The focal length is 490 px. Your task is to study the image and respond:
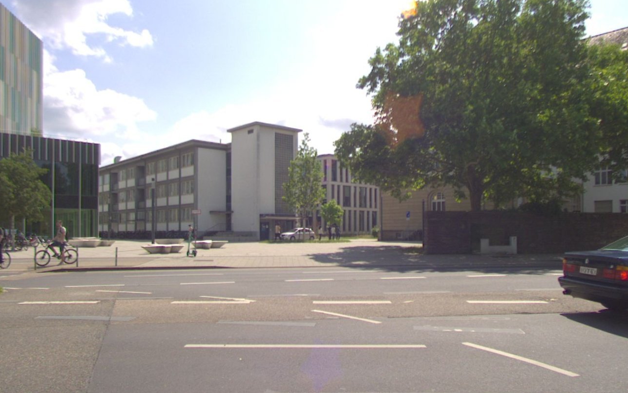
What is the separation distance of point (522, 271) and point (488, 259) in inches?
281

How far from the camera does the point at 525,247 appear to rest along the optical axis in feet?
90.1

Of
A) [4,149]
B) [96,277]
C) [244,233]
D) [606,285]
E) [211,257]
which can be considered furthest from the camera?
[244,233]

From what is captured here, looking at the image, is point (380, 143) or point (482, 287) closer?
point (482, 287)

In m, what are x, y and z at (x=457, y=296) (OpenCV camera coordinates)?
(2.93, 1.99, 9.92)

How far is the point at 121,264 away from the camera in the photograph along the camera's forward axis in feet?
71.3

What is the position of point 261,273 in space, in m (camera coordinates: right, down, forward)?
(-1.94, 2.79, 17.94)

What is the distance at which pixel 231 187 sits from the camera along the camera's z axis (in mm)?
57909

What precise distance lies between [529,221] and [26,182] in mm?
29448

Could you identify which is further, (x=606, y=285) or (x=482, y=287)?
(x=482, y=287)

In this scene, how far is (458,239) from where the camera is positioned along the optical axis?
26762 millimetres

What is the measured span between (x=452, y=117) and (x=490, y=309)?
17360 mm

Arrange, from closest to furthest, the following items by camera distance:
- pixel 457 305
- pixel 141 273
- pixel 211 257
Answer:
1. pixel 457 305
2. pixel 141 273
3. pixel 211 257

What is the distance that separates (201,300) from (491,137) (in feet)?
56.8

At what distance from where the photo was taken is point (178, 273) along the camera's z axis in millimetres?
18337

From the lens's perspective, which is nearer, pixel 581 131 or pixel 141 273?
pixel 141 273

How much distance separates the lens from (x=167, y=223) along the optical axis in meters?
61.8

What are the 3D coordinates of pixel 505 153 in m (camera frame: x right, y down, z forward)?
(8.55, -1.84, 22.07)

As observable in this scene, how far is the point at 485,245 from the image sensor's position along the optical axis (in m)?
26.6

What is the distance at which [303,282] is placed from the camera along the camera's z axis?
13.7m

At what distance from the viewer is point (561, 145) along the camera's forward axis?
22.2 meters

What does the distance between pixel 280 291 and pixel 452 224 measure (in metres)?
17.6

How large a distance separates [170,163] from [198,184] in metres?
7.85
